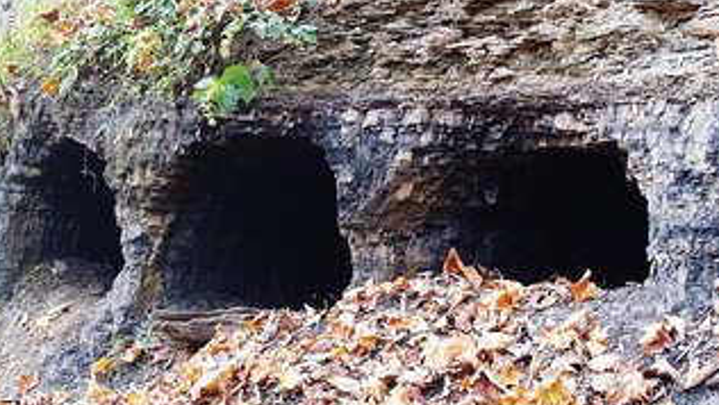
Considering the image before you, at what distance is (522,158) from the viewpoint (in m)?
5.35

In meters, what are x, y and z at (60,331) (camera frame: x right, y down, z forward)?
(-2.18, 0.93, 6.90)

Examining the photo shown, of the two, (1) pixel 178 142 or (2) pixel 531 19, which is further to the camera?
(1) pixel 178 142

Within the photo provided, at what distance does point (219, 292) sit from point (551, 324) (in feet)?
11.1

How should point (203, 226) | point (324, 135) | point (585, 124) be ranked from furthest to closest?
point (203, 226)
point (324, 135)
point (585, 124)

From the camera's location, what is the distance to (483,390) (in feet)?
12.6

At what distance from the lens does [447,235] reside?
5.65 m

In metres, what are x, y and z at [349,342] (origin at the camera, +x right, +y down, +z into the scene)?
(-0.05, 0.73, 4.75)

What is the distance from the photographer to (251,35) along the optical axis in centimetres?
596

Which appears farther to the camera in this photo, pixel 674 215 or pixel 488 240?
pixel 488 240

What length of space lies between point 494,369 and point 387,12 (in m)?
2.53

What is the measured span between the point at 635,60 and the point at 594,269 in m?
2.36

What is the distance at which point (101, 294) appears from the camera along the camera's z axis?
300 inches

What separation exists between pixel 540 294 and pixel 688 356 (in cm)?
110

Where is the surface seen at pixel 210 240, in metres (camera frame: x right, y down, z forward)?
(-1.11, 0.28, 6.92)

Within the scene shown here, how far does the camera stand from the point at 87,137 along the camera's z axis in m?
6.99

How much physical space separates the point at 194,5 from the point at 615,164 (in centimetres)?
303

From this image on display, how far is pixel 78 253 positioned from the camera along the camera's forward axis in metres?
8.47

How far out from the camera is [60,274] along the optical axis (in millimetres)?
7986

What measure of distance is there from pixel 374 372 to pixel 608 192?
259cm

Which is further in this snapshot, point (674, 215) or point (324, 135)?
point (324, 135)

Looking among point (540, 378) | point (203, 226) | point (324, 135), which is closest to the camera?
point (540, 378)

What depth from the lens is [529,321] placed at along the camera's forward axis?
4.23m
